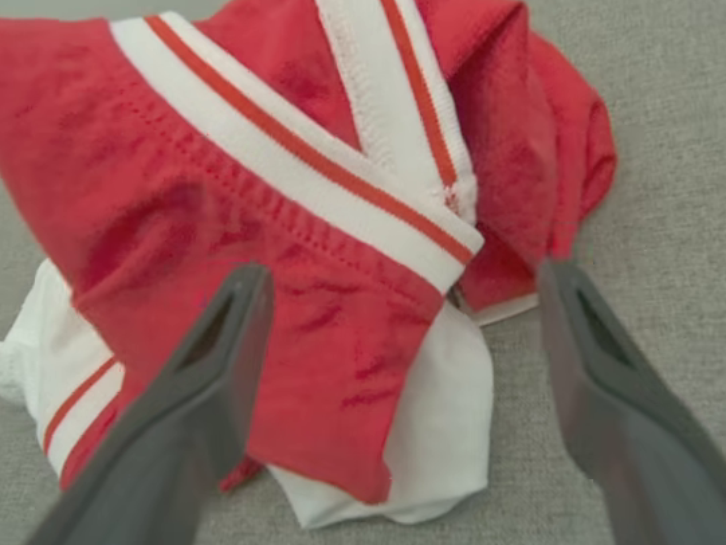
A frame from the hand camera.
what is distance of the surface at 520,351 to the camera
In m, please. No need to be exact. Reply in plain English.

Along the camera's viewing axis, the surface at 520,351 is 0.18m out.

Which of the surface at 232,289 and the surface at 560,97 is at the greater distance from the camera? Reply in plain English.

From the camera's viewpoint, the farther of the surface at 232,289 and the surface at 560,97 is the surface at 560,97.

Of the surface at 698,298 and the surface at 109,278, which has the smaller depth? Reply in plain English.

Out of the surface at 698,298 and the surface at 109,278, closest to the camera is the surface at 109,278.

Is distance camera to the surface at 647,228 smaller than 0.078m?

No.

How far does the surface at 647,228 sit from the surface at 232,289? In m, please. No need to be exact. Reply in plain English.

The Euclidean distance from the surface at 232,289 to the surface at 647,228 measures 0.14m.

